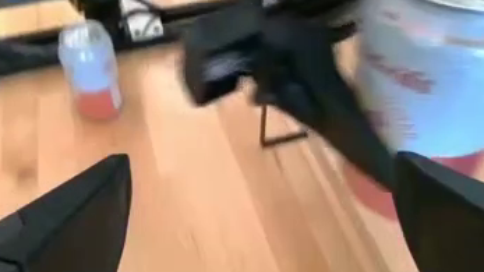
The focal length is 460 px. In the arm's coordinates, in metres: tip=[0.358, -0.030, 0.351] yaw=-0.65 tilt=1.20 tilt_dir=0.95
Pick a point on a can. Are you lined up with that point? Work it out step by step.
Can: pixel (456, 6)
Spot straight below the gripper: below the picture
Gap right in the picture ≈ 0.071 m
Gap up in the picture ≈ 0.068 m
Picture right, in the arm's axes = (cos(yaw), sin(yaw)) = (cos(-0.65), sin(-0.65)) = (0.796, -0.605)
Picture up, in the arm's axes = (-sin(yaw), cos(yaw)) = (0.605, 0.796)
Move = gap right * picture right + gap up * picture up = 0.071 * (0.796, -0.605) + 0.068 * (0.605, 0.796) = (0.098, 0.011) m
New position = tip + move = (0.358, -0.030) + (0.098, 0.011) = (0.456, -0.019) m
Distance to move = sqrt(0.098^2 + 0.011^2) = 0.099 m
Lined up (within 0.02 m)? 0.099 >= 0.02, so no
